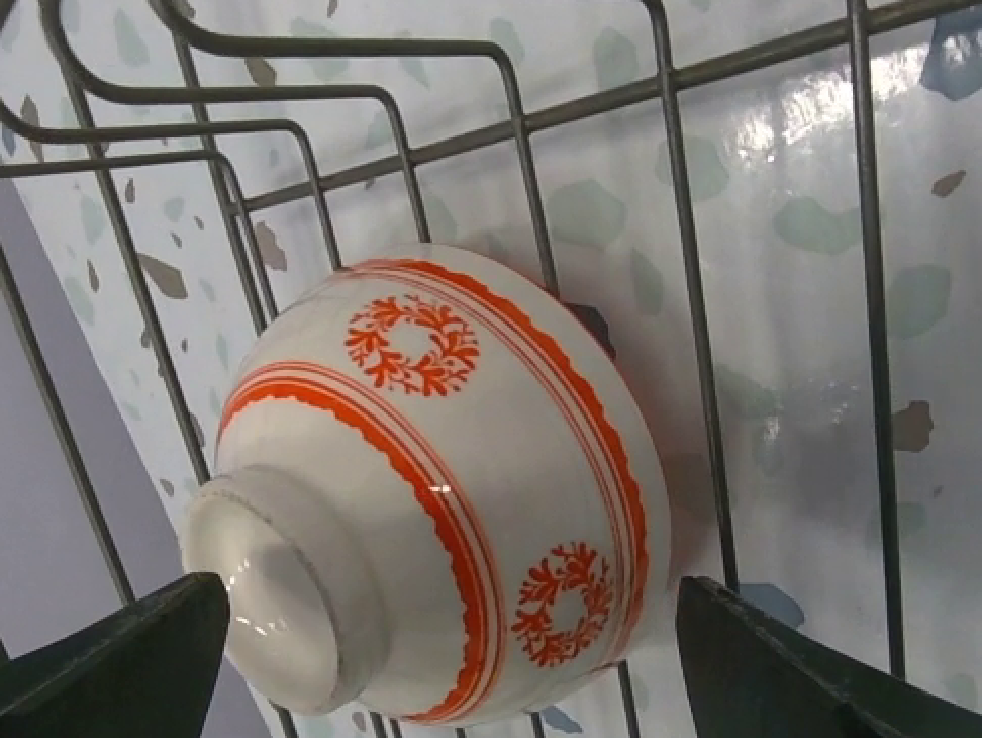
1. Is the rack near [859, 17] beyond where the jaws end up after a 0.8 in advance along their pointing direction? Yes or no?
Yes
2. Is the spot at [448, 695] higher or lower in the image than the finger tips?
Lower
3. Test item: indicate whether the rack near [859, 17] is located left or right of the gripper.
Right
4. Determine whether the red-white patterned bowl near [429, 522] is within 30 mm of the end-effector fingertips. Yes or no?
Yes
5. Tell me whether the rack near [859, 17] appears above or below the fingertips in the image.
Above
